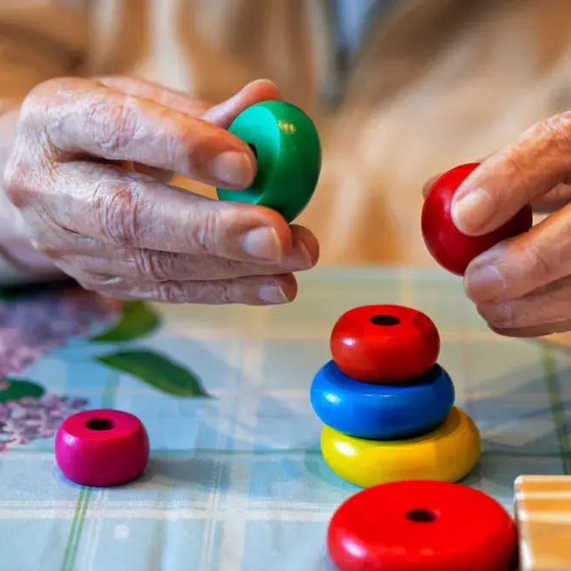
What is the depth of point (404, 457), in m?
0.680
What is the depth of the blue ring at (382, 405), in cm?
68.1
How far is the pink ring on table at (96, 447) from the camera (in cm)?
67.5
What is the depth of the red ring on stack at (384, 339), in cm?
68.5
